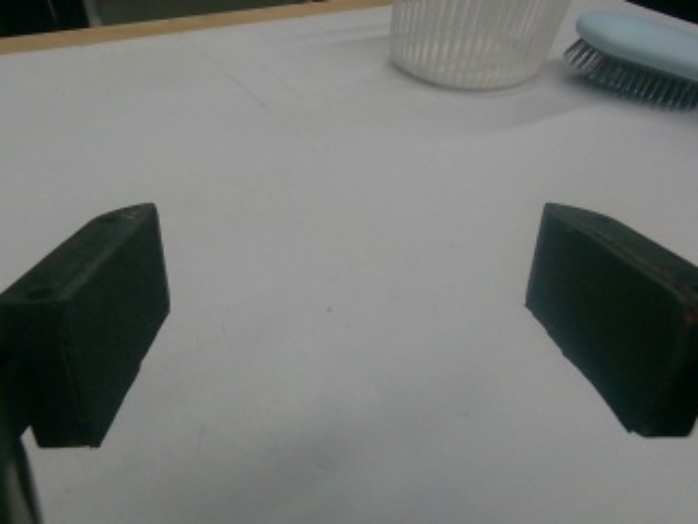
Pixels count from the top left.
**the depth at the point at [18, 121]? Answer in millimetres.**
Looks like 264 millimetres.

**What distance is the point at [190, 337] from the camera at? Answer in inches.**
6.6 inches or so.

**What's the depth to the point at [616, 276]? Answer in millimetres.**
It's about 84 millimetres away.

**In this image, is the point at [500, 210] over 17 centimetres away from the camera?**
Yes

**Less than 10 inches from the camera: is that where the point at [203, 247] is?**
Yes

